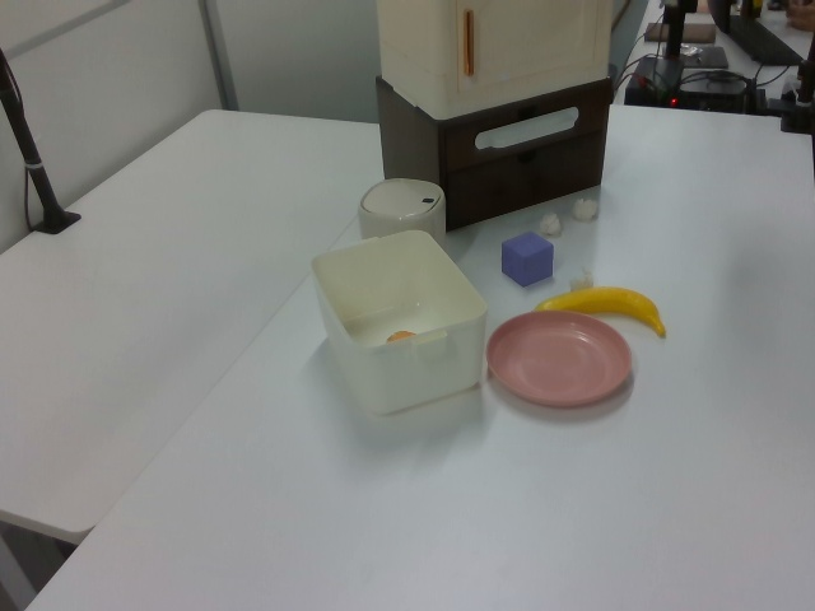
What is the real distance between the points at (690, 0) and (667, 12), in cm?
9.8
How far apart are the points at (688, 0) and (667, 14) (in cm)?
9.8
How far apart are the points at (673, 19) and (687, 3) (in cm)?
9.9
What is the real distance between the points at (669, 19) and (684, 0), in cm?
9.9
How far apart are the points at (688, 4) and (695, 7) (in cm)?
1.2
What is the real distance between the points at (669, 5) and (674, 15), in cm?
1.6
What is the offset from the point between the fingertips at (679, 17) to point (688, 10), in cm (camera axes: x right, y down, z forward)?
2.4, -2.1, 3.1
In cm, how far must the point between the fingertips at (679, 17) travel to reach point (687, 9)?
4.4
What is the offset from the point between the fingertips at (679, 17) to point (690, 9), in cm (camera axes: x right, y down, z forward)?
2.6, -2.1, 2.8
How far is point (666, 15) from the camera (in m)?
1.050
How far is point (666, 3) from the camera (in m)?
1.043
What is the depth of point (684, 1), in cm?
112.3
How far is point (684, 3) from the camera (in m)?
1.124
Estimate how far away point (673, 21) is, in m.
1.055
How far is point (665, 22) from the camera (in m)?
1.062
